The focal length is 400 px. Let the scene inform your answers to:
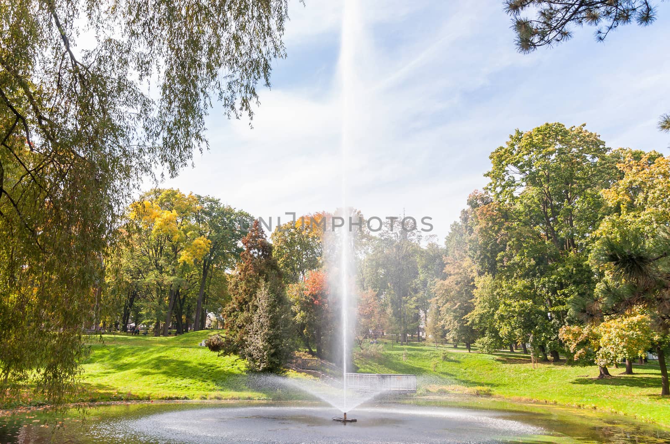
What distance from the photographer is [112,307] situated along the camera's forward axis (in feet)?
27.2

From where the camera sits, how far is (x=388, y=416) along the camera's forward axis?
53.8ft

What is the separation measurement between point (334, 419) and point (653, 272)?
1143 cm

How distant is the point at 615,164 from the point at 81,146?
31.6 m

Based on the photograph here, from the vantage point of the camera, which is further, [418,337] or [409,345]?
[418,337]

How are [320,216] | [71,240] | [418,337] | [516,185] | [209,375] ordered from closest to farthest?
[71,240] → [209,375] → [516,185] → [320,216] → [418,337]

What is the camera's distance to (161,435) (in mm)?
11555

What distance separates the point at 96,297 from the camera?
778 cm

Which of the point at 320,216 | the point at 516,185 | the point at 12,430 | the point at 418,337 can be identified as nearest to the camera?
the point at 12,430

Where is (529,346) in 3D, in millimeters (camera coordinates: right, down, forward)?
(14932, 9563, 31078)

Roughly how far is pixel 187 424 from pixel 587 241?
2707 centimetres

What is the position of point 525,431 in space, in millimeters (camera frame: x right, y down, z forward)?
(6339, 6995, 13484)

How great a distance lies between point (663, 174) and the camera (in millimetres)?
20703

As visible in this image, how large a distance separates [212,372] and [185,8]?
2300cm

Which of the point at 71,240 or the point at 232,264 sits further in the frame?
the point at 232,264

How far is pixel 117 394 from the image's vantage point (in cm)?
1988

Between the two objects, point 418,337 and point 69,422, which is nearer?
point 69,422

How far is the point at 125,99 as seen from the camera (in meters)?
8.78

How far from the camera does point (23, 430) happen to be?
11812mm

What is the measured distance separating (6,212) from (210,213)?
42.9 metres

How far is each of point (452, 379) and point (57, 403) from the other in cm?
3141

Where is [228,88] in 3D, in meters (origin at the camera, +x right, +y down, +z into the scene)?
(-2.48, -3.13, 9.44)

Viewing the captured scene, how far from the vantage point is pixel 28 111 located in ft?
26.3
